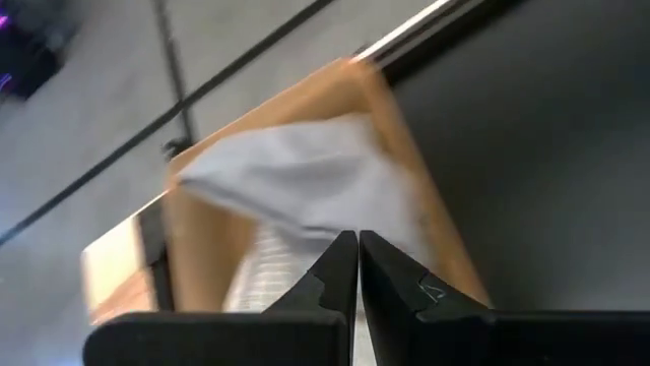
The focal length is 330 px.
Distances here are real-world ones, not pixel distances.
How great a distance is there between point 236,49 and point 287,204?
5.393 ft

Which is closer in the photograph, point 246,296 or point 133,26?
point 246,296

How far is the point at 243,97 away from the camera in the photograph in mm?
1523

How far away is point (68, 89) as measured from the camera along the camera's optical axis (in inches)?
88.49

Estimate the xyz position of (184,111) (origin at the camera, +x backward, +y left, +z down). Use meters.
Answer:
(-1.675, 0.734, -0.382)

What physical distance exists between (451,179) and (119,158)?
200.8 cm

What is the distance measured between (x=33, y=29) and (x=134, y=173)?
1.63 metres

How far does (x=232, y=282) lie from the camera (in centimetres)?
27.3

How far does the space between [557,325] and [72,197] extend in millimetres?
2405

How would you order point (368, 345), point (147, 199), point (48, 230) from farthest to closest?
point (48, 230)
point (147, 199)
point (368, 345)

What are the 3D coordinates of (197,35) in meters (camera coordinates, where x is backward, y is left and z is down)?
(-1.796, 0.716, -0.829)

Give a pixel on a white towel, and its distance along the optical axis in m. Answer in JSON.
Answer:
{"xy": [305, 183], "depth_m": 0.205}

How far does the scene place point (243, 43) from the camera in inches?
63.59

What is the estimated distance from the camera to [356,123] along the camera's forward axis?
0.744 feet

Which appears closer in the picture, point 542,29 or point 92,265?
point 542,29

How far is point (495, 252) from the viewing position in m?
0.22

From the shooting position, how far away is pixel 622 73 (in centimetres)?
21.5

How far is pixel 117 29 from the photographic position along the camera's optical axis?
2183 millimetres
